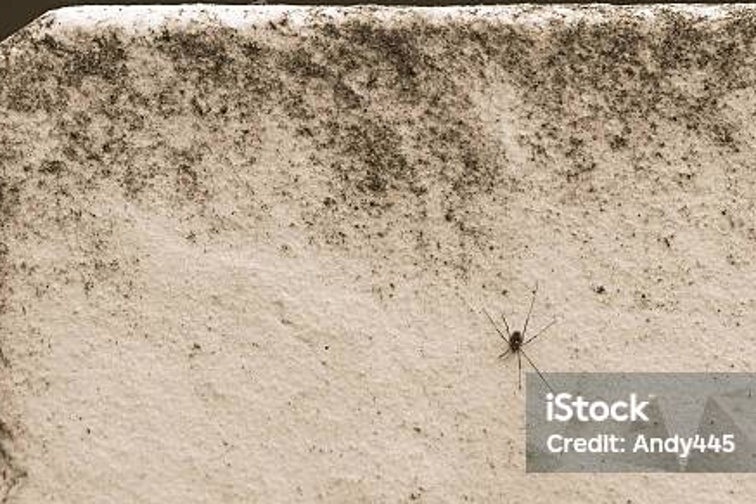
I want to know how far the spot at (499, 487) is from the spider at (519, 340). Approximately 42 mm.
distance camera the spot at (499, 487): Approximately 382 mm.
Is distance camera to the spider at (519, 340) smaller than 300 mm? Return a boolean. False
